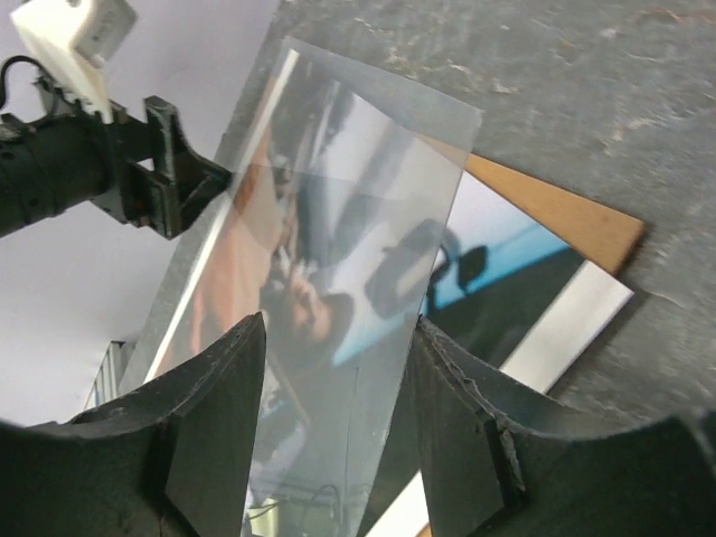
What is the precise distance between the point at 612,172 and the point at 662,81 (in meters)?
0.030

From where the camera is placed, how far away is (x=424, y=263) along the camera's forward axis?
21.4cm

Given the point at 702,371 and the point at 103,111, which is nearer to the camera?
the point at 702,371

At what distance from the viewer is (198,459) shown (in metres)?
0.077

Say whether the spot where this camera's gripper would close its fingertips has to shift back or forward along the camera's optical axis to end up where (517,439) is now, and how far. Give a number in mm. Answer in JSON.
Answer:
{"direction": "back", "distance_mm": 92}

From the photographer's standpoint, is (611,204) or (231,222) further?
(231,222)

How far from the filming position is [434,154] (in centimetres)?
21.9

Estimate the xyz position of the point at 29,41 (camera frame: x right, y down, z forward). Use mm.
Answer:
(-192, -133, 273)

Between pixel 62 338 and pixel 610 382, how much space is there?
25.44 inches

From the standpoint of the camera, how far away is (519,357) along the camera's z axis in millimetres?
169

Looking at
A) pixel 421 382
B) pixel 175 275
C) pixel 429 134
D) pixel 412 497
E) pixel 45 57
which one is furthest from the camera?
pixel 175 275

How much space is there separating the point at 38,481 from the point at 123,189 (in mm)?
313

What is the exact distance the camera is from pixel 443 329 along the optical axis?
0.642ft

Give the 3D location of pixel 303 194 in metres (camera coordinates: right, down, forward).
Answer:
(-0.034, -0.047, 0.305)

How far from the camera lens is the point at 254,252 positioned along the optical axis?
344mm

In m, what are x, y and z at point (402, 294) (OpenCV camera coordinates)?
(0.020, 0.012, 0.224)

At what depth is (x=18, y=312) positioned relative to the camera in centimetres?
55.5

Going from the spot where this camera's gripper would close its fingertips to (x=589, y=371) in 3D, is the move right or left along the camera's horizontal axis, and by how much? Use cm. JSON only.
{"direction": "right", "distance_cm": 8.0}

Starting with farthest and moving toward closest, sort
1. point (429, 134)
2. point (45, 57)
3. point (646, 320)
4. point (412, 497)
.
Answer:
point (45, 57) > point (429, 134) > point (412, 497) > point (646, 320)

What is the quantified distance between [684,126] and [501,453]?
132 mm

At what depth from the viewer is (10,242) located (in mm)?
506

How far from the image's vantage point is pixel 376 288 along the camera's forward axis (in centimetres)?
23.7

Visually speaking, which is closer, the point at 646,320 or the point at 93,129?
the point at 646,320

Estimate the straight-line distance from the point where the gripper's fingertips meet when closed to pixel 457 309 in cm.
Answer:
6.4

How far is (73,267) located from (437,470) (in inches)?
22.70

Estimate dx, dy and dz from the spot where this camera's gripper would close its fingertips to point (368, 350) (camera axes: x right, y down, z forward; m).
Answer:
(0.013, 0.023, 0.089)

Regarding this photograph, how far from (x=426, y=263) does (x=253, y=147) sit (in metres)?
0.223
